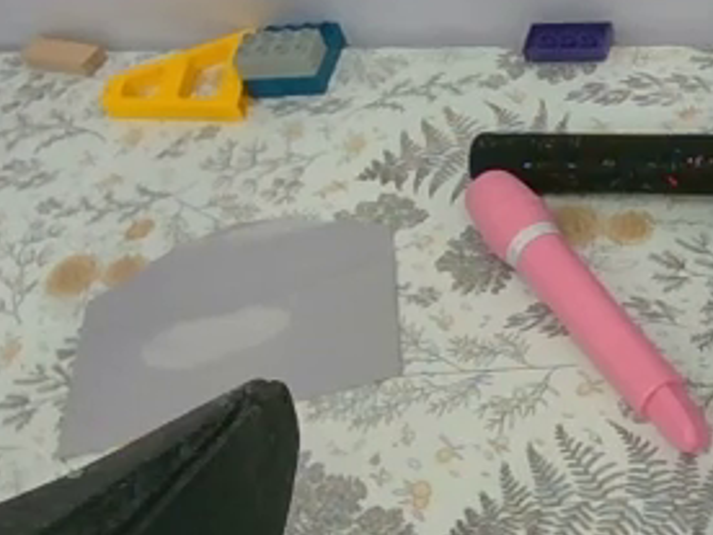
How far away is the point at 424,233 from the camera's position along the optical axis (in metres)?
0.762

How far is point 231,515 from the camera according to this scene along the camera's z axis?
0.428 feet

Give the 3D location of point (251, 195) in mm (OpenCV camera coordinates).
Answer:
(-70, -52, 847)

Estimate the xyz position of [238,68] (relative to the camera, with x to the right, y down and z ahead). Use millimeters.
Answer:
(-85, -154, 905)

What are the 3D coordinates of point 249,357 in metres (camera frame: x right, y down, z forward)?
(-0.063, 0.058, 0.745)

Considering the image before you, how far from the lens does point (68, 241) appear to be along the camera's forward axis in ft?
2.888

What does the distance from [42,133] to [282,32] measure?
0.218 meters

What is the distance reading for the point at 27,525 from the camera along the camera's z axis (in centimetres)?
10.0

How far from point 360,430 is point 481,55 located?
333 millimetres

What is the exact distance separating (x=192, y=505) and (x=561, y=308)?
21.64 inches

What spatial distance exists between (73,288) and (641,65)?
0.433 meters

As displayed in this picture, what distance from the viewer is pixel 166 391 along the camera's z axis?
2.464ft

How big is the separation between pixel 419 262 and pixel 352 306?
52mm

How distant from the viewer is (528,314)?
2.256ft

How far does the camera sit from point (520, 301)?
69.6 cm

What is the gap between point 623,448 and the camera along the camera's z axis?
0.604m

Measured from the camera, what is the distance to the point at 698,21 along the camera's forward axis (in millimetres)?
790
